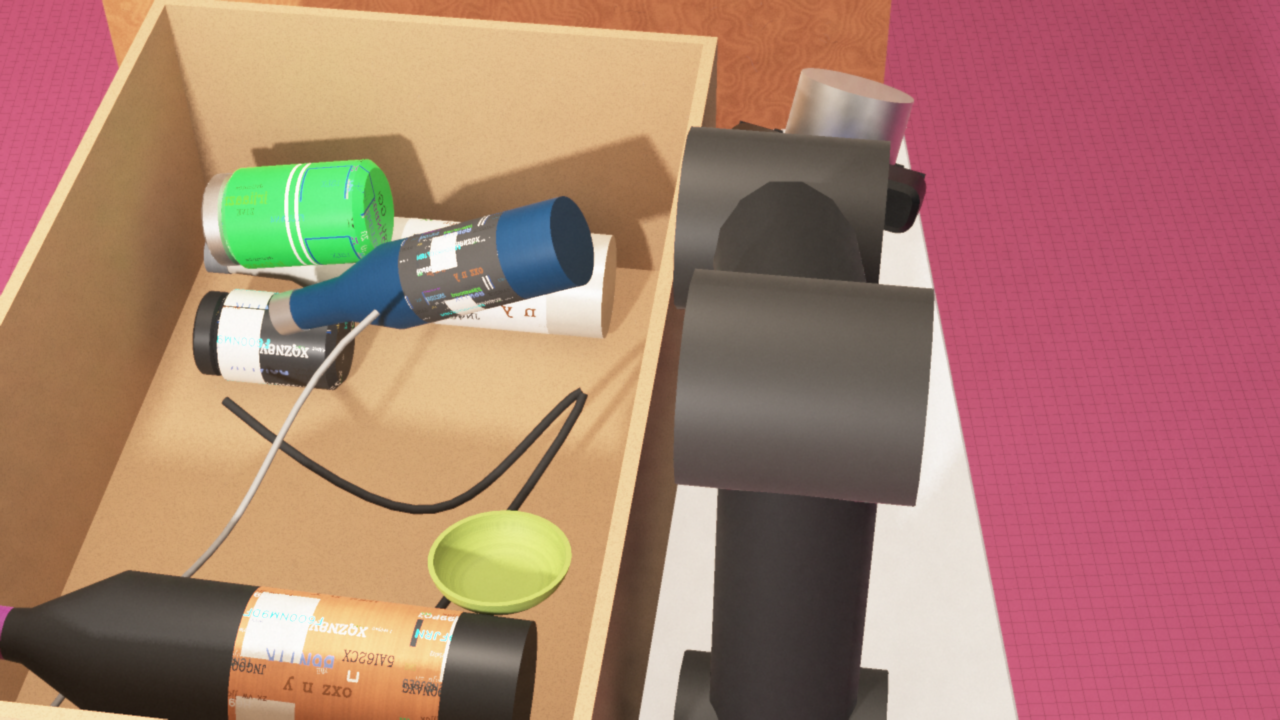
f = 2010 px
Seen from the camera, the jar at (297, 214) lies at a depth of 1.39 meters.
Seen from the camera, the bottle at (451, 271) lies at a depth of 1.31 meters.
Seen from the camera, the spot at pixel (851, 692) lies at a depth of 1.06 meters.
Seen from the camera, the bowl at (499, 562) lies at a depth of 1.17 meters.
Seen from the camera, the spot at pixel (482, 261) lies at a depth of 1.30 meters.
Seen from the camera, the spot at pixel (1279, 261) lies at a depth of 2.44 meters.
Seen from the camera, of the spot at pixel (1221, 160) and the spot at pixel (377, 258) the further one is the spot at pixel (1221, 160).
